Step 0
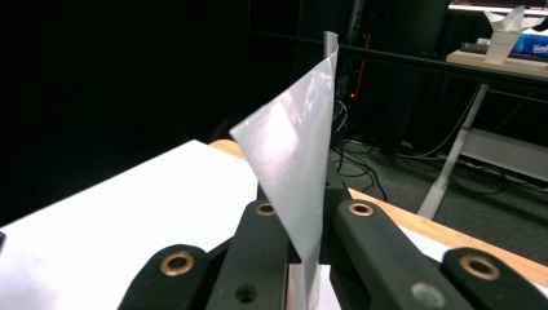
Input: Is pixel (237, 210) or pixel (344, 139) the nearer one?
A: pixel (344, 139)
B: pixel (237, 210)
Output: B
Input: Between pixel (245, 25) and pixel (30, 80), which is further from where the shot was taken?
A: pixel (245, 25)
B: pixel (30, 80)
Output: A
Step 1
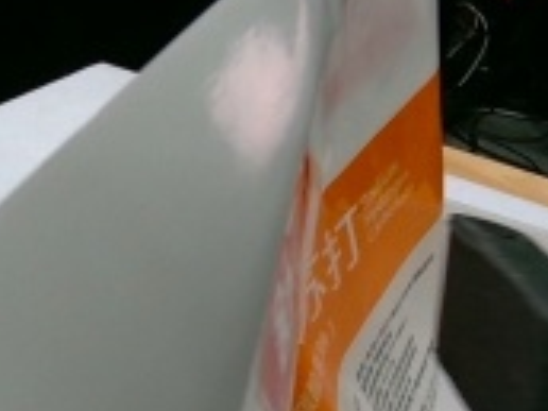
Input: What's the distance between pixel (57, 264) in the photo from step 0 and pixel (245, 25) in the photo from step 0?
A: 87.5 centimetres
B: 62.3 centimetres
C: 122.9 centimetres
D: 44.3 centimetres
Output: C
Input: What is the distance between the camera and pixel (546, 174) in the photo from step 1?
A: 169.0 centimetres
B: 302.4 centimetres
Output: A
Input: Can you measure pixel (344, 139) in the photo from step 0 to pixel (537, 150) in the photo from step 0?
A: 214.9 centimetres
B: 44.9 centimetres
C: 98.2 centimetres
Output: C
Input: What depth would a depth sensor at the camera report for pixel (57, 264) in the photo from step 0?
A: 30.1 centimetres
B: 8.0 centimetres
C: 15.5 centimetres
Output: A
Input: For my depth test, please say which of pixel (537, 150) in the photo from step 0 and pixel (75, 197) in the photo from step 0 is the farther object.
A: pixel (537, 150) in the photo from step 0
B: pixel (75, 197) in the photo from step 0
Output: A
